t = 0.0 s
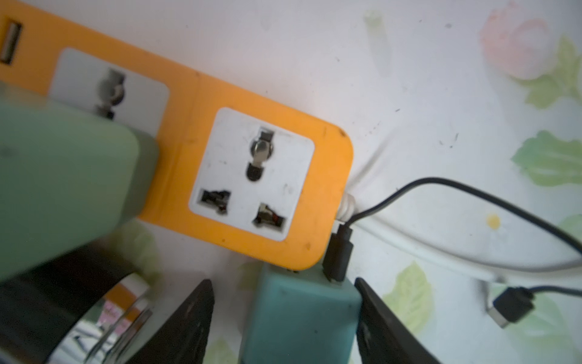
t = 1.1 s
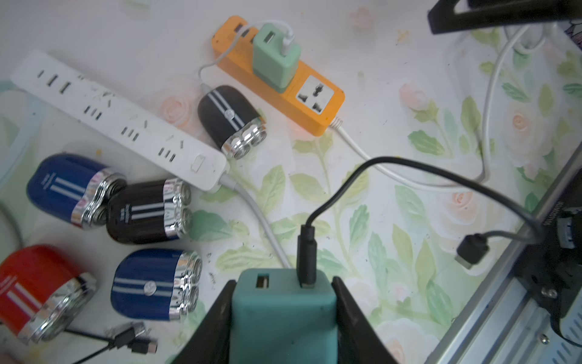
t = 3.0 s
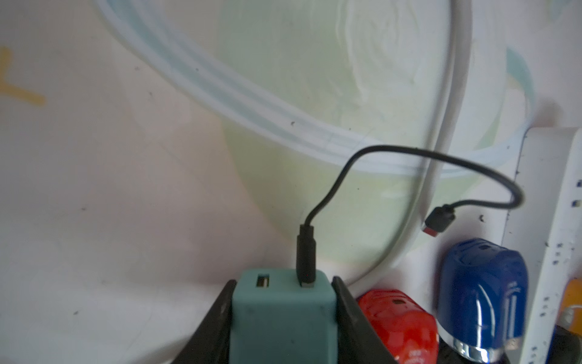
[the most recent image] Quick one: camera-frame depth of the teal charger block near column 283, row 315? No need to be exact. 7 cm
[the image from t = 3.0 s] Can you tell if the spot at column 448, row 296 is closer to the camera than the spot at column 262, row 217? no
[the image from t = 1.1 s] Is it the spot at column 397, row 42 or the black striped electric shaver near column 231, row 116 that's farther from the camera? the spot at column 397, row 42
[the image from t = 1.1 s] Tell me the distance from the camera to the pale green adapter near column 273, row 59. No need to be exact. 18 cm
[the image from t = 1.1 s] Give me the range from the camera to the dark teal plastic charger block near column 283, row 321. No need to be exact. 7 cm
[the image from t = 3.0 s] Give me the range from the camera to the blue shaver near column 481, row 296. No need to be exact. 13 cm
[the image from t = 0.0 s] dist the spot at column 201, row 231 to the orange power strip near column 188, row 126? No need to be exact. 3 cm
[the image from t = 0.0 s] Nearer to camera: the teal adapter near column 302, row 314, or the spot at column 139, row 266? the teal adapter near column 302, row 314
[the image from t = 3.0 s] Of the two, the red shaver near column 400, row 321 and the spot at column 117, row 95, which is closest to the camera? the spot at column 117, row 95
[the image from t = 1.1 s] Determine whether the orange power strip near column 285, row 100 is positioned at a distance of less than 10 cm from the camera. no
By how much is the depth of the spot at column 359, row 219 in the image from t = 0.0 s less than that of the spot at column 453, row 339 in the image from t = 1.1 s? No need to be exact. 13 cm
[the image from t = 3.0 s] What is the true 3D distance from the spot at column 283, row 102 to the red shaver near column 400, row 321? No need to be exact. 12 cm
